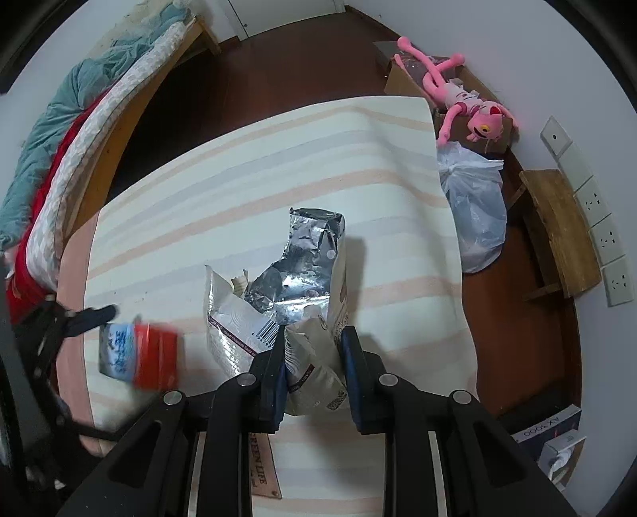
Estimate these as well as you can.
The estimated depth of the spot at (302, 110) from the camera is 8.0 in.
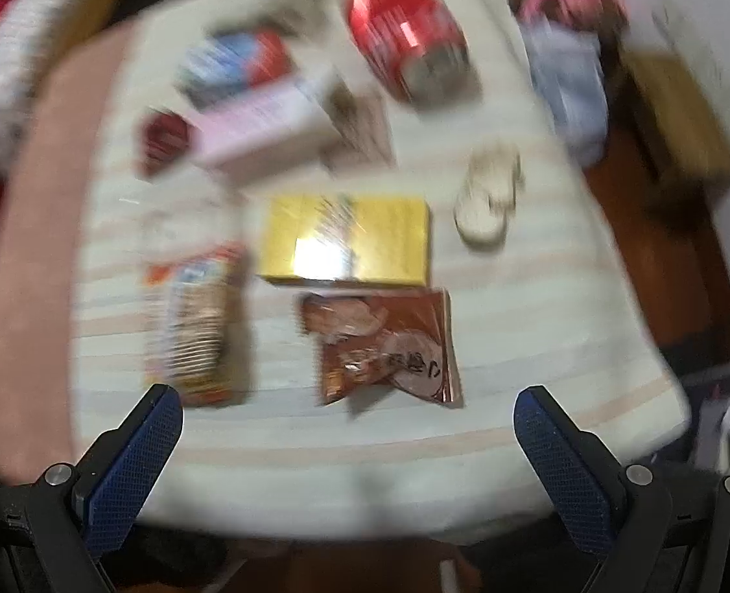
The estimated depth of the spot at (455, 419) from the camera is 8.8 in.
